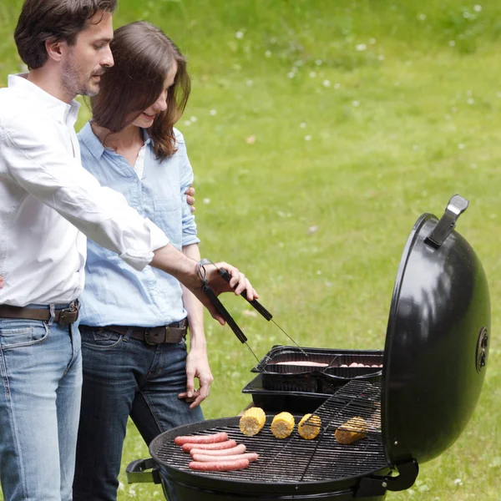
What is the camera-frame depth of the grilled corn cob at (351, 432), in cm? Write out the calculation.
Edge pixels: (334, 438), (367, 424)
True span parallel to the image plane ~ 11.6 cm
Span in the image = sqrt((367 - 334)**2 + (438 - 424)**2) = 36 px
Focal length ~ 1680 px
Depth = focal length * true span / span in the image = 1680 * 11.6 / 36 = 541.3 cm
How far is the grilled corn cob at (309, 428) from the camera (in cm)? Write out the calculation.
Edge pixels: (309, 413), (309, 439)
True span parallel to the image plane ~ 8.8 cm
Span in the image = 439 - 413 = 26 px
Depth = focal length * true span / span in the image = 1680 * 8.8 / 26 = 568.6 cm
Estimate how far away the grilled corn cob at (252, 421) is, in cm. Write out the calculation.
Edge pixels: (252, 406), (252, 436)
True span parallel to the image plane ~ 10.3 cm
Span in the image = 436 - 406 = 30 px
Depth = focal length * true span / span in the image = 1680 * 10.3 / 30 = 576.8 cm
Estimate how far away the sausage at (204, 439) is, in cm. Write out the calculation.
Edge pixels: (174, 441), (228, 436)
True span parallel to the image plane ~ 18.2 cm
Span in the image = sqrt((228 - 174)**2 + (441 - 436)**2) = 54 px
Depth = focal length * true span / span in the image = 1680 * 18.2 / 54 = 566.2 cm
